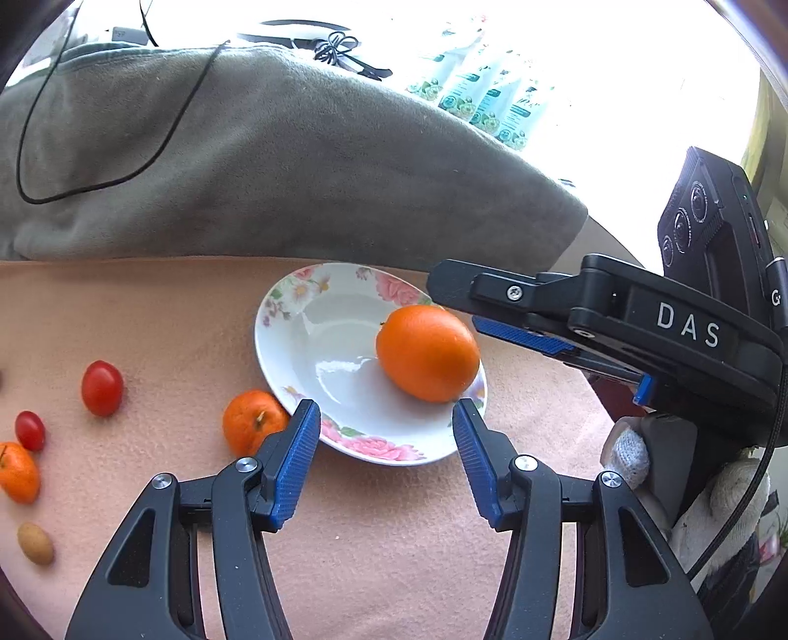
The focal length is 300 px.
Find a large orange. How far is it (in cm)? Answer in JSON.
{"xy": [428, 352], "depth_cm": 18.6}
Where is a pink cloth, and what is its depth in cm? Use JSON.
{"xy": [381, 552], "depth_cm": 13.7}
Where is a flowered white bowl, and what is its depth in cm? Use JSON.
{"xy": [318, 321], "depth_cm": 23.4}
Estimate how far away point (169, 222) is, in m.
0.178
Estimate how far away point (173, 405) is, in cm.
14.8
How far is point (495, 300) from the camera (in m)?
0.097
